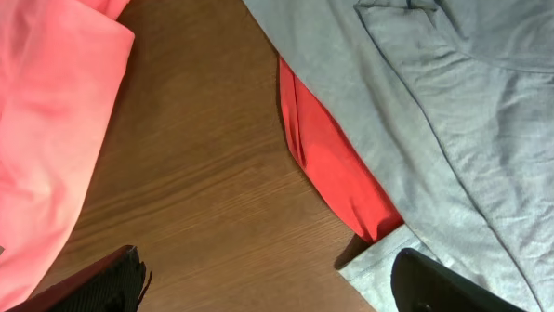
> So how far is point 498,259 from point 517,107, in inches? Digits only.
4.9
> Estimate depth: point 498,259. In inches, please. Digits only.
9.9
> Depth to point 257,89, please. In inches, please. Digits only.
10.9
